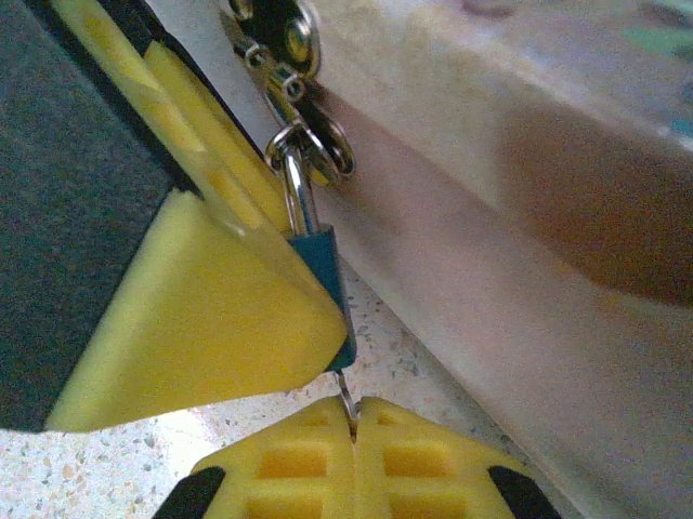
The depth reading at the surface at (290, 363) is 67 mm.
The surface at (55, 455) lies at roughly 153 mm from the camera.
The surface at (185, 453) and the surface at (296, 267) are 111 mm apart.
